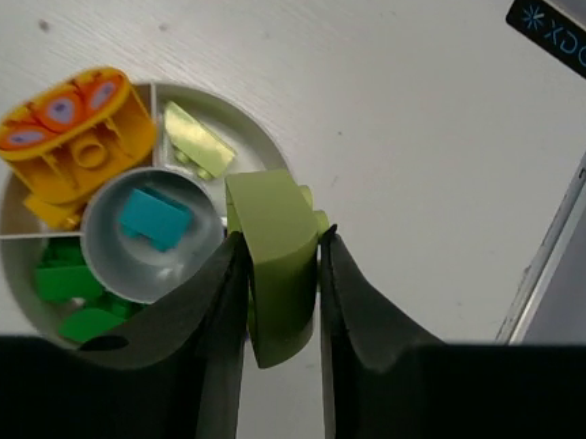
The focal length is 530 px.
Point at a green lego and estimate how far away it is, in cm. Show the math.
Position in the image: (268, 205)
Edge pixels: (267, 171), (303, 347)
Apparent size = √((303 − 267)² + (347 − 171)²) = 180 px
Physical size ≈ 5.0 cm
Distance = focal length × physical size / apparent size = 530 × 5.0 / 180 = 14.7 cm
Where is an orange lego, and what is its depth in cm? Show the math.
Position in the image: (83, 131)
Edge pixels: (23, 180), (144, 108)
Apparent size = √((144 − 23)² + (180 − 108)²) = 141 px
Physical size ≈ 6.1 cm
Distance = focal length × physical size / apparent size = 530 × 6.1 / 141 = 22.9 cm
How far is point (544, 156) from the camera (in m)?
0.420
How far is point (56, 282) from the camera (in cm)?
27.5
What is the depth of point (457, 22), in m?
0.401
